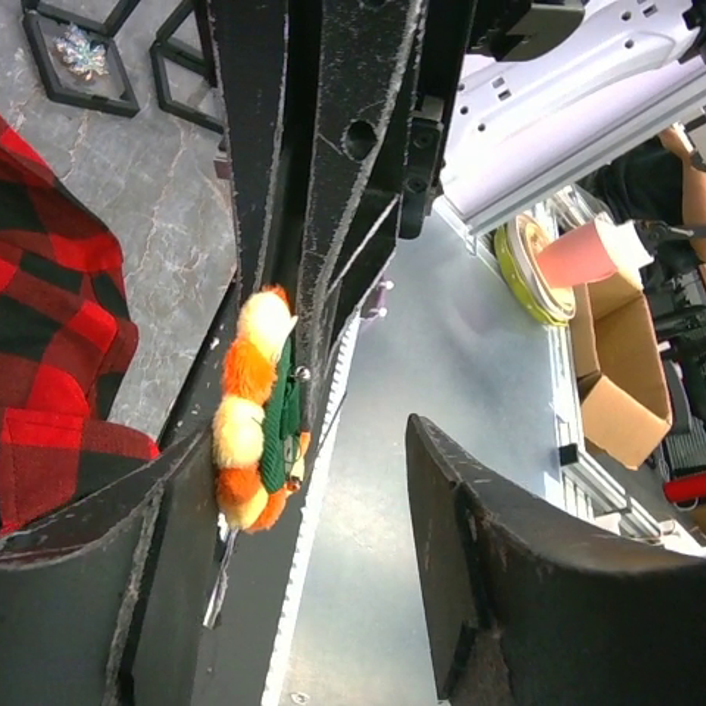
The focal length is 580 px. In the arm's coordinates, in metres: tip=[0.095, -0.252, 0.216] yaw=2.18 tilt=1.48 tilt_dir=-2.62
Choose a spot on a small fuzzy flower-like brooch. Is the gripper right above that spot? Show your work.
Small fuzzy flower-like brooch: at (252, 414)
Spot straight below the gripper: (285, 441)
Gap right in the picture ≈ -0.015 m
Gap up in the picture ≈ 0.001 m
Picture right, in the arm's axes = (cos(yaw), sin(yaw)) = (cos(2.18), sin(2.18)) = (-0.572, 0.820)
Picture up, in the arm's axes = (-sin(yaw), cos(yaw)) = (-0.820, -0.572)
Move = gap right × picture right + gap up × picture up = -0.015 × (-0.572, 0.820) + 0.001 × (-0.820, -0.572) = (0.008, -0.013) m
Goal = tip + move = (0.095, -0.252) + (0.008, -0.013) = (0.103, -0.265) m
Distance to move = √(0.008² + (-0.013)²) = 0.015 m
Lined up (within 0.02 m)? 0.015 < 0.02, so yes
